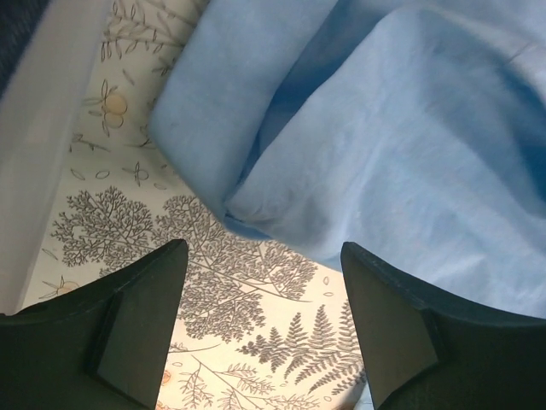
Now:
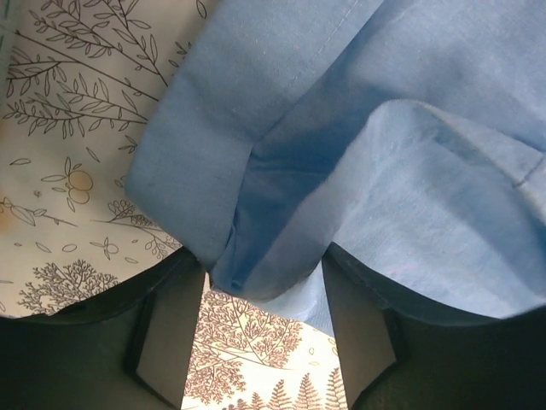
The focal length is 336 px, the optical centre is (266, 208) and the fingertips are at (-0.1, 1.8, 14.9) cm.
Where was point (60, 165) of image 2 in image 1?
[97, 88]
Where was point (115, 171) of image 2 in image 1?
[148, 94]
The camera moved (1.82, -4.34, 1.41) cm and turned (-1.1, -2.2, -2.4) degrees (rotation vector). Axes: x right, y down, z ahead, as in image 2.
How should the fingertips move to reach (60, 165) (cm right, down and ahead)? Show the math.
Same point in image 1: (97, 88)
Lens distortion: small
Without the rotation = (97, 88) rotated by (1.1, 2.2, 2.4) degrees = (117, 76)
Shift in y = 76 − 165 = -89 px
Pixels from centre = 76 − 208 = -132 px
Depth = (focal length × move down − pixels from centre × move ahead) ÷ shift = (336 × (-4.34) − (-132) × 1.41) ÷ (-89) = (-1458.24 − (-186.12)) ÷ (-89) = -1272.12 ÷ (-89) = 14.3 cm
Right of the camera = (x − centre x) × depth ÷ focal length = (60 − 266) × 14.3 ÷ 336 = -8.8 cm
Down from the camera = (y − centre y) × depth ÷ focal length = (165 − 208) × 14.3 ÷ 336 = -1.8 cm
From the fingertips = (right, down, depth) − fingertips = (-8.8, -1.8, 14.3) − (-0.1, 1.8, 14.9) = (-8.7, -3.6, -0.6) cm
Would closing now pinch that exact spot? no
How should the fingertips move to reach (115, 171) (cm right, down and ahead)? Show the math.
Same point in image 1: (148, 94)
Lens distortion: small
Without the rotation = (148, 94) rotated by (1.1, 2.2, 2.4) degrees = (167, 84)
Shift in y = 84 − 171 = -87 px
Pixels from centre = 84 − 208 = -124 px
Depth = (focal length × move down − pixels from centre × move ahead) ÷ shift = (336 × (-4.34) − (-124) × 1.41) ÷ (-87) = (-1458.24 − (-174.84)) ÷ (-87) = -1283.4 ÷ (-87) = 14.8 cm
Right of the camera = (x − centre x) × depth ÷ focal length = (115 − 266) × 14.8 ÷ 336 = -6.7 cm
Down from the camera = (y − centre y) × depth ÷ focal length = (171 − 208) × 14.8 ÷ 336 = -1.6 cm
From the fingertips = (right, down, depth) − fingertips = (-6.7, -1.6, 14.8) − (-0.1, 1.8, 14.9) = (-6.6, -3.4, -0.1) cm
Would closing now pinch that exact spot? no
